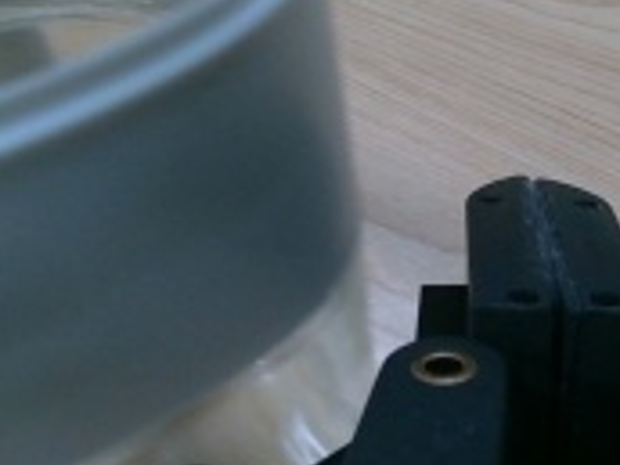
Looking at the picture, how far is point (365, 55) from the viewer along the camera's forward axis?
0.706 ft

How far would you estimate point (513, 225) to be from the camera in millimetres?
99

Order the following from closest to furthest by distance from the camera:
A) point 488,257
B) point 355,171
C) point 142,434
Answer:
point 488,257, point 142,434, point 355,171

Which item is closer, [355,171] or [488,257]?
[488,257]

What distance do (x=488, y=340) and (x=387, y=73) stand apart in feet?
0.46

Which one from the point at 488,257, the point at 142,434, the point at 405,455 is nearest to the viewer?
the point at 405,455

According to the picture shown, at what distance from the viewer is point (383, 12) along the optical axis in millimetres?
226

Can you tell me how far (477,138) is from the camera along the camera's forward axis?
0.19 metres

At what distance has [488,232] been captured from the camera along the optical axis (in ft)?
0.32

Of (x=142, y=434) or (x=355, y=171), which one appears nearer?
(x=142, y=434)

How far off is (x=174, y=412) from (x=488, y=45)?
5.02 inches

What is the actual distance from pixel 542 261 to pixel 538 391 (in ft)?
0.05

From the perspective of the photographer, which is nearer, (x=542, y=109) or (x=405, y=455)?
(x=405, y=455)

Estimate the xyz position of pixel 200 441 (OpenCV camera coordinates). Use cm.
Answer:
(-1.9, 3.8, 14.8)

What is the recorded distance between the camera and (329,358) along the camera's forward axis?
0.16 m

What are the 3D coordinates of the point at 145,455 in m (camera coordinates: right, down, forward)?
(-0.028, 0.039, 0.147)

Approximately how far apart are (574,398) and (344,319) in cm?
9.0

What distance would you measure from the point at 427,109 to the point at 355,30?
0.125 ft

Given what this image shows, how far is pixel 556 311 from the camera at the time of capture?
3.15 inches

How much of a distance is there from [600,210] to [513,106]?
10.1 centimetres

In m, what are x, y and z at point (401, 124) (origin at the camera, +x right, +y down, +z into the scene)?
(0.023, -0.027, 0.198)

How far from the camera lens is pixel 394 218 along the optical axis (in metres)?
0.18

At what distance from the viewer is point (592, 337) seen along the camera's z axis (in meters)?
0.07
